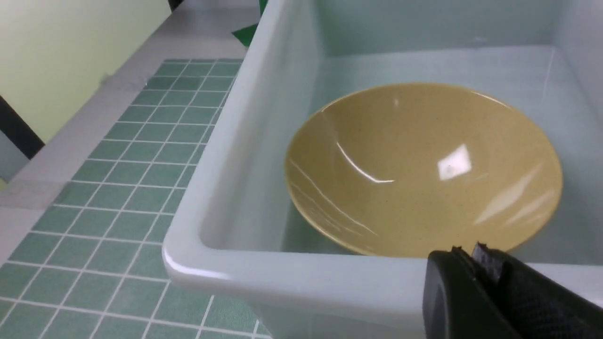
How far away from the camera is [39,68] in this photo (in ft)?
2.036

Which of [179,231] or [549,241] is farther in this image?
[549,241]

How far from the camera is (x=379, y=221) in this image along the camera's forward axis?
0.389m

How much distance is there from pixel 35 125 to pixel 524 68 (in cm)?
68.7

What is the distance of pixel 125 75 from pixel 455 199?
1.869 ft

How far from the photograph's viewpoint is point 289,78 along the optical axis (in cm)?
47.8

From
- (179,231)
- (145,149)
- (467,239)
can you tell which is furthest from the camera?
(145,149)

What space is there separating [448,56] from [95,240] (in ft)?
1.723

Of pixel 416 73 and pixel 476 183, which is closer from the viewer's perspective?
pixel 476 183

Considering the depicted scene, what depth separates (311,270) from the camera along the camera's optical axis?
0.235 metres

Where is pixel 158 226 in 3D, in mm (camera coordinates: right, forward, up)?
(-155, 455, -56)

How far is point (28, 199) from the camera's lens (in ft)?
1.689

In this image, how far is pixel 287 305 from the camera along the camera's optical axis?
235mm

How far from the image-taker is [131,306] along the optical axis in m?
0.389

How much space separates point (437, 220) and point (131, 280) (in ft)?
0.959

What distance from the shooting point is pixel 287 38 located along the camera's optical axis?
47.6 cm

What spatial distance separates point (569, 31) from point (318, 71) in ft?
1.138

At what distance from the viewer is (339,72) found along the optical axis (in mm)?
635

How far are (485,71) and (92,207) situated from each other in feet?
1.749

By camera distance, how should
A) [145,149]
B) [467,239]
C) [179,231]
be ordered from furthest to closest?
1. [145,149]
2. [467,239]
3. [179,231]

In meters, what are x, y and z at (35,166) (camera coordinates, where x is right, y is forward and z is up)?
(-0.351, 0.560, 0.011)

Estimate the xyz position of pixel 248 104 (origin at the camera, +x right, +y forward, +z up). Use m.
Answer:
(-0.046, 0.354, 0.058)

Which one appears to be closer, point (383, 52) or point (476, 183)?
point (476, 183)
